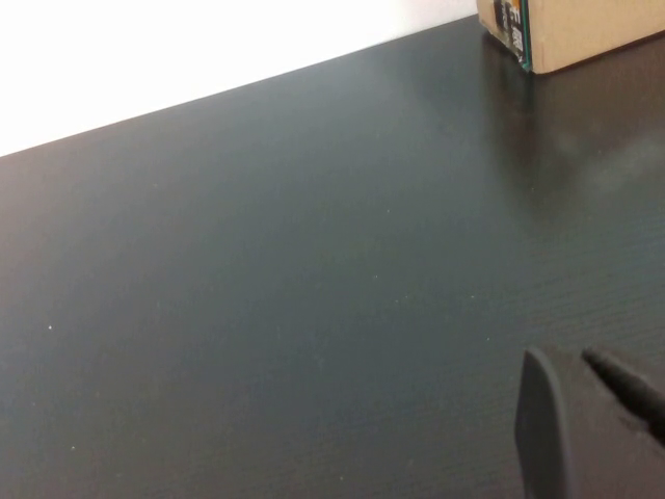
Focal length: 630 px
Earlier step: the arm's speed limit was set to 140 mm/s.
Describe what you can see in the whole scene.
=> A dark, mostly empty tabletop fills most of the view, with a few pale specks on it and a bright white area behind it. Part of a brown cardboard box with a printed dark label stands at the top right. Dark grey parts, probably of my gripper, show at the bottom right.
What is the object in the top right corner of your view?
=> A brown cardboard box
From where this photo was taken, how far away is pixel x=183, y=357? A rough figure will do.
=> About 14 inches.
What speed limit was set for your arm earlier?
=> The arm's speed limit was set to 140 mm/s.
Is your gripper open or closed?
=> I can't tell for sure, because only part of the gripper is in view.
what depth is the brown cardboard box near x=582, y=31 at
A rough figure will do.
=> About 17 inches.
